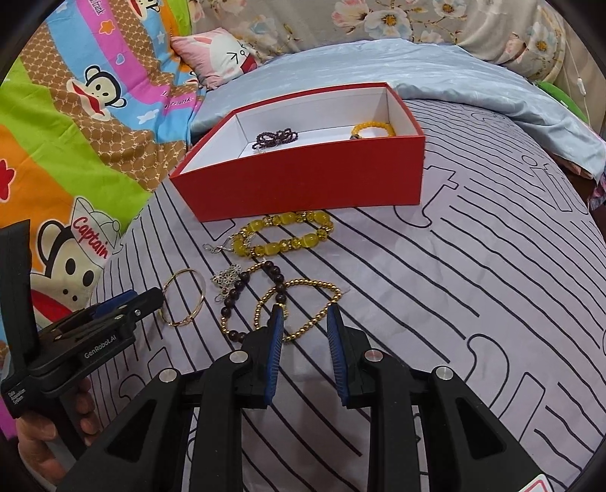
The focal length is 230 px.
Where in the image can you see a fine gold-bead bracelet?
(303, 307)

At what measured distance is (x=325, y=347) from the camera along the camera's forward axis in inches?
5.42

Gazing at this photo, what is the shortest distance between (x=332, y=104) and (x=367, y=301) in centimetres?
27.2

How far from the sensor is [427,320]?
12.9 cm

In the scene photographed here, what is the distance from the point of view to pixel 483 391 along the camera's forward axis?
3.54 inches

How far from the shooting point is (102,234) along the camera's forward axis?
0.279 metres

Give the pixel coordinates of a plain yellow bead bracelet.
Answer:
(373, 130)

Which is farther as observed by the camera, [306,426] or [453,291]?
[453,291]

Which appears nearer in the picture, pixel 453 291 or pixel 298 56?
pixel 453 291

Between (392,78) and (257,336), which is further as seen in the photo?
(392,78)

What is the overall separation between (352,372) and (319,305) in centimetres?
8.9

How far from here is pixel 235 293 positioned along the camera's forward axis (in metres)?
0.175

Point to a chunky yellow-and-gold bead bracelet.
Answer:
(284, 234)

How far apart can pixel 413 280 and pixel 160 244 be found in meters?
0.267

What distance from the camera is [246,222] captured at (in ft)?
0.738

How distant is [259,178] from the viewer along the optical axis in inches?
7.28

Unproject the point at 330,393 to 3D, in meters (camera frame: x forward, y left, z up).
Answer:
(0.119, -0.015, -0.081)

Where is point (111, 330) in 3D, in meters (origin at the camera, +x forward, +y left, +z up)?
(0.103, 0.119, -0.047)

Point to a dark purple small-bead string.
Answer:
[277, 138]

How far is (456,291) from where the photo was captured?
0.438 feet

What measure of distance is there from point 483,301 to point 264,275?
0.541 ft
